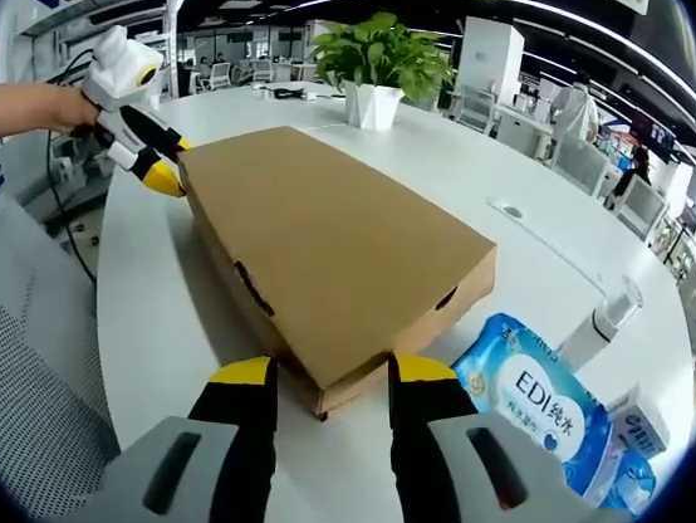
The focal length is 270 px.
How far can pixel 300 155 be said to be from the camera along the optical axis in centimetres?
23.4

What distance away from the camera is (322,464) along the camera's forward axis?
136 mm

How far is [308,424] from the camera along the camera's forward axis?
6.16 inches

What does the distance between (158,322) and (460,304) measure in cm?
24.2

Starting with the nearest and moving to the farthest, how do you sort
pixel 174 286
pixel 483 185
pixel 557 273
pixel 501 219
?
pixel 174 286 < pixel 557 273 < pixel 501 219 < pixel 483 185

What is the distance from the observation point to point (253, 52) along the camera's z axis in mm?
4851

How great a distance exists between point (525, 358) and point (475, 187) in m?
0.382

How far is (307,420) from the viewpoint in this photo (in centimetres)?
15.9

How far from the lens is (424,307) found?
0.121 metres

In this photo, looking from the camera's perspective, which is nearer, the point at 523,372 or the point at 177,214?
the point at 523,372

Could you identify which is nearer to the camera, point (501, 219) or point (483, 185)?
point (501, 219)

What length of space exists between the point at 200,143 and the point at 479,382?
0.659m

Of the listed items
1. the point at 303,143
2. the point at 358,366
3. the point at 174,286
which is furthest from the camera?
the point at 303,143

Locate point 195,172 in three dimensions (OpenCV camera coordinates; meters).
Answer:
(-0.136, -0.078, 0.199)

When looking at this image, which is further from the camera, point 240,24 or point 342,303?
point 240,24

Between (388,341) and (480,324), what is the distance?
0.169 m

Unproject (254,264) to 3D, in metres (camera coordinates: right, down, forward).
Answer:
(-0.048, 0.002, 0.130)

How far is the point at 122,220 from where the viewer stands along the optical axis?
11.03 inches

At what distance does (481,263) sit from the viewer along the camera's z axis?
150 mm

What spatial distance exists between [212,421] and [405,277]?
0.107 metres

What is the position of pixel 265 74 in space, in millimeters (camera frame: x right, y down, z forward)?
(-1713, -3963, 4426)

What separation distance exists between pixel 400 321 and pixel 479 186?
0.459m

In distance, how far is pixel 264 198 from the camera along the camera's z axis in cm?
17.5
